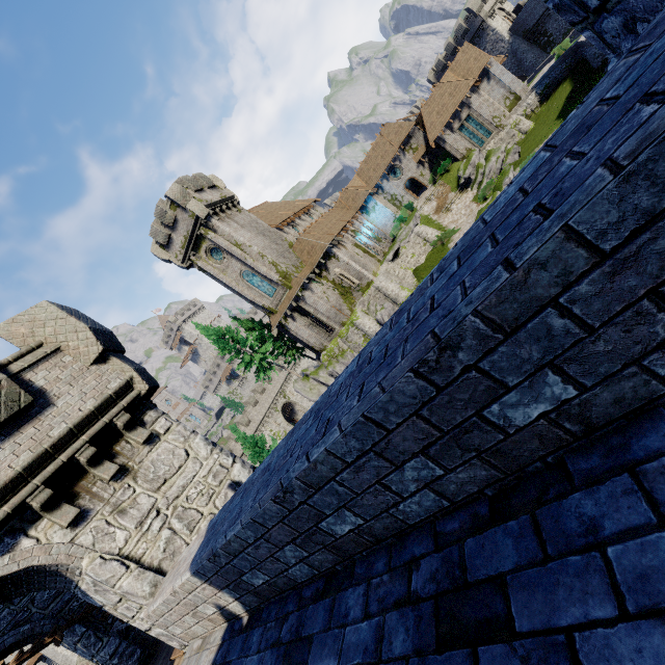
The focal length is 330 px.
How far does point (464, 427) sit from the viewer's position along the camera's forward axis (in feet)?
6.31

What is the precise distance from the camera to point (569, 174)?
141cm

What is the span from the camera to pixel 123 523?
22.4 feet

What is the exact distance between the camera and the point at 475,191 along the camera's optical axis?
34.6 m

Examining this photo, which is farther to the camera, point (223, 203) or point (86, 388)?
point (223, 203)

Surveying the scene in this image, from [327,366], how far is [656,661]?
1305 inches

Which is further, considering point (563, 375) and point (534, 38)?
point (534, 38)

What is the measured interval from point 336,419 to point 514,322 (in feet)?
4.41

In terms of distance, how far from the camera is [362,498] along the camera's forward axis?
2523 millimetres

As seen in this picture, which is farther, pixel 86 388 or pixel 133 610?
pixel 86 388

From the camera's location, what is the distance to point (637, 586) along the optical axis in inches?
50.1

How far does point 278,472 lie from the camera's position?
3.01 meters

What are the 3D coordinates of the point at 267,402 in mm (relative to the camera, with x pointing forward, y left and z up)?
(56812, 11096, -11984)

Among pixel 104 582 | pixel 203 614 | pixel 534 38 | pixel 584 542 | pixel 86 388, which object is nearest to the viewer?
pixel 584 542

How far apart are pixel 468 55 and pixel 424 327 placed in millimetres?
48718

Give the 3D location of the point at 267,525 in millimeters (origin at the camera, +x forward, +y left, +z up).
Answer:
(3105, 607, -1800)

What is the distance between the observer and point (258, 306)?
3459 cm

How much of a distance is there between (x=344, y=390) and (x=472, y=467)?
1043 mm

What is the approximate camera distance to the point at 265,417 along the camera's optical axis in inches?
2154

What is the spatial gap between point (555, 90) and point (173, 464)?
4526 cm

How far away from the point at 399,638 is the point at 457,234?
35421mm

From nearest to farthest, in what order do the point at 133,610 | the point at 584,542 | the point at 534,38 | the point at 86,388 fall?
the point at 584,542, the point at 133,610, the point at 86,388, the point at 534,38

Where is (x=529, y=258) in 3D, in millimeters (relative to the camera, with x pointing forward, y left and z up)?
(1383, -819, 309)
